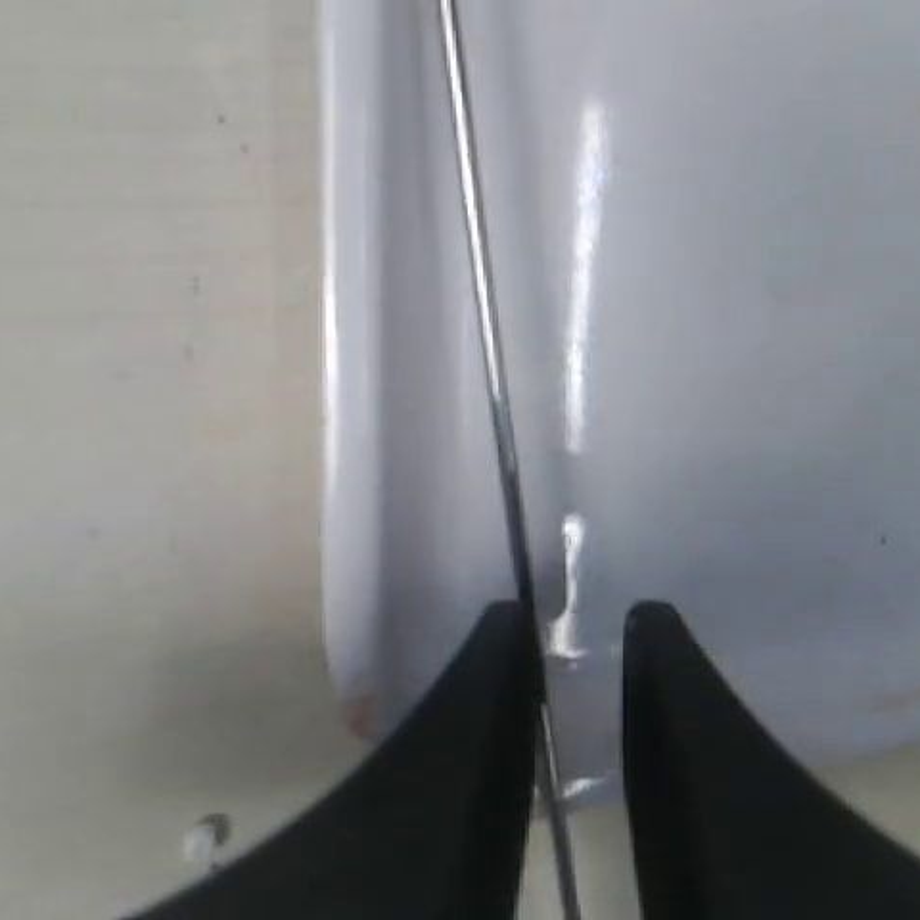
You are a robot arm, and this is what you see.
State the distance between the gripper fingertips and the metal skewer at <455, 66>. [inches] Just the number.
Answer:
3.0
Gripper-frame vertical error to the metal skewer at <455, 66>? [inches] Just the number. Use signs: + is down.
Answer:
-2.8
